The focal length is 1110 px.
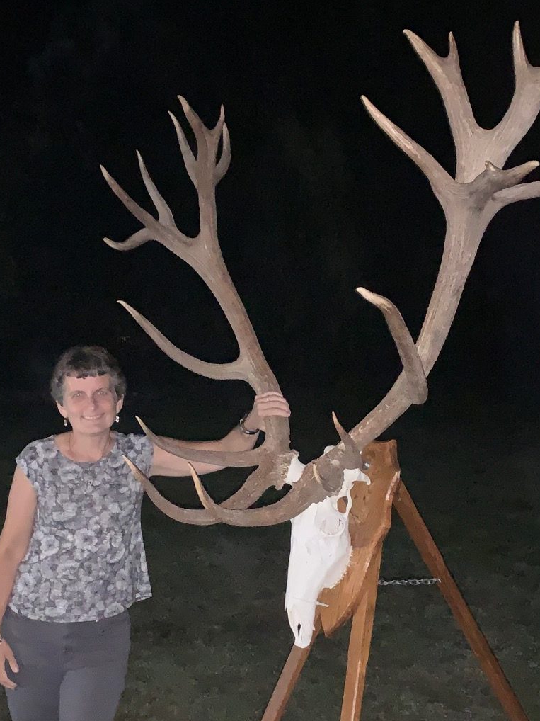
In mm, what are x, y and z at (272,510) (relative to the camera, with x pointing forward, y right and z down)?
(3044, 8, 414)

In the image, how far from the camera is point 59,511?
136 inches

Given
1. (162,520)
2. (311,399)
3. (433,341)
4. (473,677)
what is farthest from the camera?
(311,399)

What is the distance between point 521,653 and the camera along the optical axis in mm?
6673

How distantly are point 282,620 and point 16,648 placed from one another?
387cm

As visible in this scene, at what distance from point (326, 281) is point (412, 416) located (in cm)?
546

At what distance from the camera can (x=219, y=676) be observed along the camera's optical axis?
6.18m

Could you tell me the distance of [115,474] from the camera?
3.53 m

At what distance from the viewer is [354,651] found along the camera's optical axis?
9.87 ft

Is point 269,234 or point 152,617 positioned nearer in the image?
point 152,617

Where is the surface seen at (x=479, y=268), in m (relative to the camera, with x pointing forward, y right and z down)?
(26.14, 4.84, -2.11)

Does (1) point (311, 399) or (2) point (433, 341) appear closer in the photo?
(2) point (433, 341)

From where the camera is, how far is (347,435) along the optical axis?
2.94 m

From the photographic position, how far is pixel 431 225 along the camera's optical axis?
82.7 feet

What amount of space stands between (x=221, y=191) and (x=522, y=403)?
7.92m

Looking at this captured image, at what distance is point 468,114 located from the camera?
3.21 metres

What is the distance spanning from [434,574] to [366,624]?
15.6 inches

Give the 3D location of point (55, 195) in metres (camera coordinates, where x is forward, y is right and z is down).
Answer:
(23.71, -4.56, -3.48)

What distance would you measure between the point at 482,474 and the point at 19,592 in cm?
1016

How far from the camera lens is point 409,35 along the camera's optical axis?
2.85m

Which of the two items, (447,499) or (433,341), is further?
(447,499)

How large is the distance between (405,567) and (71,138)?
16804mm

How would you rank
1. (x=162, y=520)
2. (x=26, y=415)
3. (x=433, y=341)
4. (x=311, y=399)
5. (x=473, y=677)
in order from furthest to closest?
(x=311, y=399) > (x=26, y=415) > (x=162, y=520) > (x=473, y=677) > (x=433, y=341)
